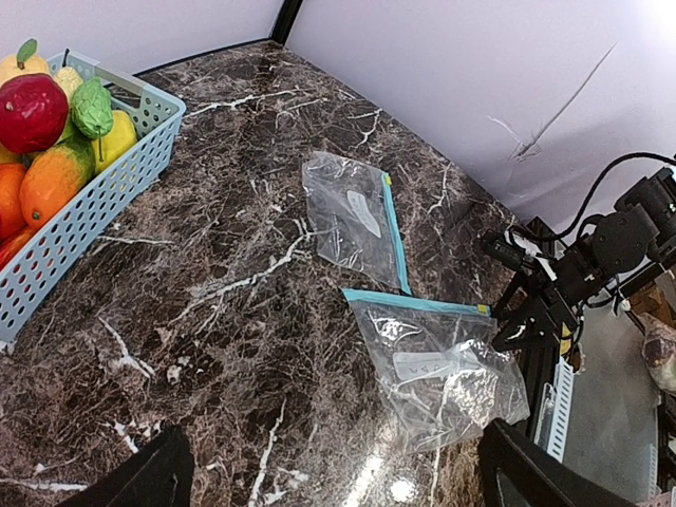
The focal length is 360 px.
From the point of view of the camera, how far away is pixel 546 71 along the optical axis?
0.537m

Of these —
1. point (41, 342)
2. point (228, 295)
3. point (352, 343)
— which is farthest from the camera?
point (352, 343)

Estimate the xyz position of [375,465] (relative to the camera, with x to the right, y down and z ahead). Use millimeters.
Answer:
(42, 192, 292)

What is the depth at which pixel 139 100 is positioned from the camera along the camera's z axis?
432 millimetres

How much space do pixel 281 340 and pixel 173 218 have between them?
0.169m

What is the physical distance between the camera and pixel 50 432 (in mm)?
198

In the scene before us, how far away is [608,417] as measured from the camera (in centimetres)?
45.1

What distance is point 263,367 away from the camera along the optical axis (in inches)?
12.13

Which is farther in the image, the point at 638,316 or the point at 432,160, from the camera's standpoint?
the point at 638,316

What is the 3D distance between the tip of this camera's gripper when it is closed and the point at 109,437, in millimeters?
231

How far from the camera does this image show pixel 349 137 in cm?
56.8

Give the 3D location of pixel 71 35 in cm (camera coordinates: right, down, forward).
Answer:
(-33.8, -28.8, 32.9)

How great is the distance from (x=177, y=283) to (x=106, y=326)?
0.080 meters

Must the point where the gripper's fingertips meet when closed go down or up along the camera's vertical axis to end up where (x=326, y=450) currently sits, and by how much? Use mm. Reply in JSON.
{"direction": "down", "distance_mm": 116}

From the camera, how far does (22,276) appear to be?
0.204 metres

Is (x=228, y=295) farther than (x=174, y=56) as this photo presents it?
No

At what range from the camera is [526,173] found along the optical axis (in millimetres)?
674

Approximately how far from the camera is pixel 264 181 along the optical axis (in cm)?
43.8

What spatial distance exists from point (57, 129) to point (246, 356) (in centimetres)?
26.2

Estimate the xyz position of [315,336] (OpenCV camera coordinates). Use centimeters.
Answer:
(-1.3, 7.9, 34.6)

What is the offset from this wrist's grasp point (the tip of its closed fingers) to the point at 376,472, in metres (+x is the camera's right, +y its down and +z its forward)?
(0.041, 0.144, 0.195)

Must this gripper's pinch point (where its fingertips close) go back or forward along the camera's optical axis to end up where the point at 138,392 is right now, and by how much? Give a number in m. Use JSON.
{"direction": "forward", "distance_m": 0.158}

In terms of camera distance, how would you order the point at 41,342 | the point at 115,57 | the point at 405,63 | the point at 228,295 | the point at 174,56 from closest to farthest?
the point at 41,342 → the point at 228,295 → the point at 115,57 → the point at 174,56 → the point at 405,63

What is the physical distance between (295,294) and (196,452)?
0.595 ft

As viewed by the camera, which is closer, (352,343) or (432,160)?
(352,343)

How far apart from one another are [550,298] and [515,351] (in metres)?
0.134

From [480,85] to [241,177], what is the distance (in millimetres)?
513
